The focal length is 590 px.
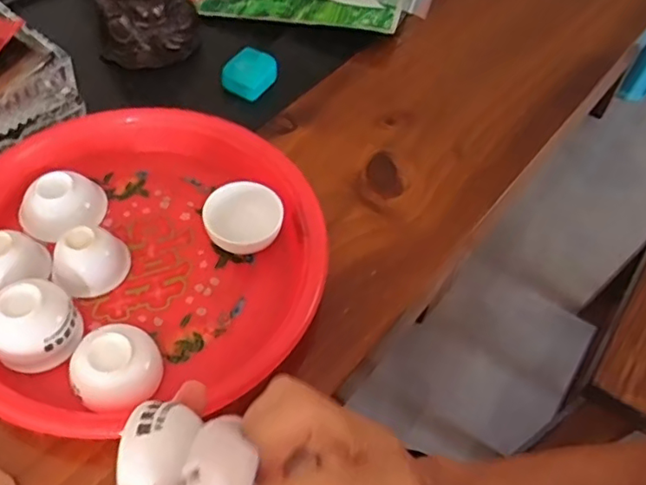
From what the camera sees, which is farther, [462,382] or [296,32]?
[462,382]

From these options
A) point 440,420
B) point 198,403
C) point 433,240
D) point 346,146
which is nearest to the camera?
point 198,403

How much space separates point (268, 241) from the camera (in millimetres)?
393

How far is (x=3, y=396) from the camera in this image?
30.7cm

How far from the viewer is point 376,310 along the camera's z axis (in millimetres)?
392

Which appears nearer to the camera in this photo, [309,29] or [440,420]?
[309,29]

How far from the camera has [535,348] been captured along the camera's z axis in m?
1.267

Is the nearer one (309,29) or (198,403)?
(198,403)

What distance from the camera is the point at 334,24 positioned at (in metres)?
0.559

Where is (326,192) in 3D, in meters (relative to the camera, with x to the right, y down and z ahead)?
(0.002, -0.038, 0.444)

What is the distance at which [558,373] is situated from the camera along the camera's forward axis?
1241mm

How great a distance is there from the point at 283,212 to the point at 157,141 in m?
0.125

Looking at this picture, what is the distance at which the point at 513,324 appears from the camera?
131.3 cm

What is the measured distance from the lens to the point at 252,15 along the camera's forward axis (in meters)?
0.592

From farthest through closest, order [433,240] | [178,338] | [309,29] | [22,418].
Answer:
[309,29] → [433,240] → [178,338] → [22,418]

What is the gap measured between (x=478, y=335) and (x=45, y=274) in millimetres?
1056

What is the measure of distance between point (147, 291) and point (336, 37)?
0.314 m

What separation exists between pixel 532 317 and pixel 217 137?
1029 millimetres

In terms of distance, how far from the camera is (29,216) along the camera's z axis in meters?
0.393

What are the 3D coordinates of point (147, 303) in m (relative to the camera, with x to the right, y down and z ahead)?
(-0.116, 0.040, 0.377)

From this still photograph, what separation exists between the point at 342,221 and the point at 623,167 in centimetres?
160.8

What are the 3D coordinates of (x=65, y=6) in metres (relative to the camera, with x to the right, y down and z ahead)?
(-0.283, -0.259, 0.629)

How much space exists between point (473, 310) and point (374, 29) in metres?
0.888
